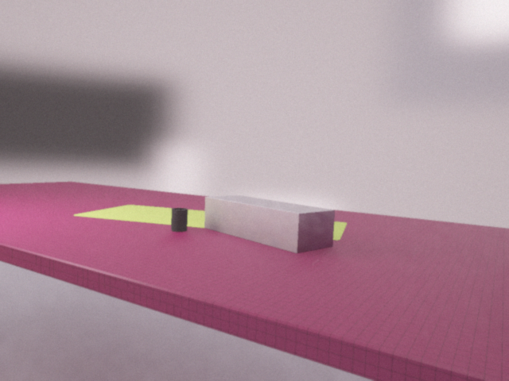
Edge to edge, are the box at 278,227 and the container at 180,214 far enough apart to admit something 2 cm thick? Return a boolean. true
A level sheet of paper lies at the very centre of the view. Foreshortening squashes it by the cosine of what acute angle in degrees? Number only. 85
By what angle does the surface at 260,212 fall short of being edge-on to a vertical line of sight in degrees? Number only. 0
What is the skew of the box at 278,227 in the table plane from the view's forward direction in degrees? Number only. 42
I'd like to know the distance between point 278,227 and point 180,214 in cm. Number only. 21
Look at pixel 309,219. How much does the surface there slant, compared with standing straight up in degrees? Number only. 0
